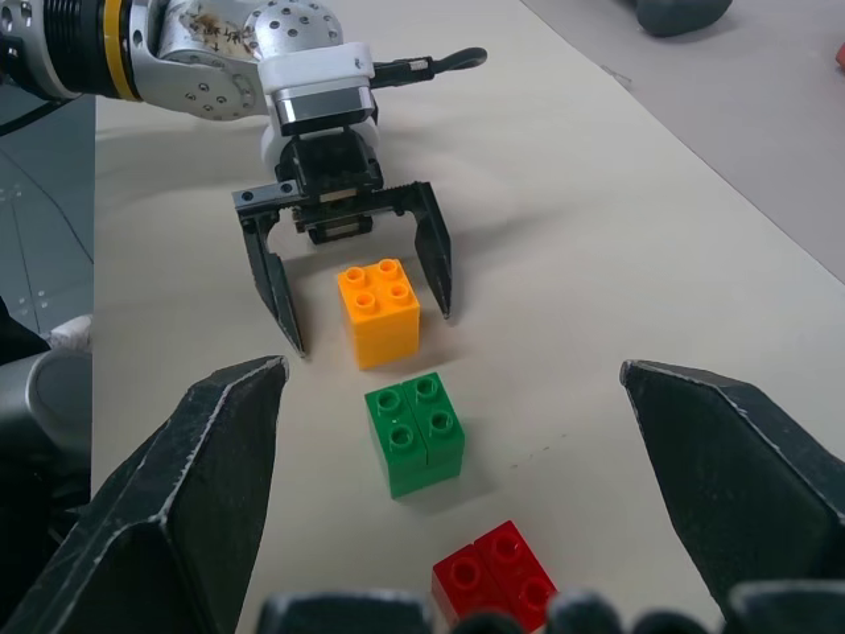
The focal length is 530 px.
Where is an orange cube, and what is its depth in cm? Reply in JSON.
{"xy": [376, 293], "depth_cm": 22.7}
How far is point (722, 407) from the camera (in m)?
0.074
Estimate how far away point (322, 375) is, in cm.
25.0
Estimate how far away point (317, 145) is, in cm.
24.8
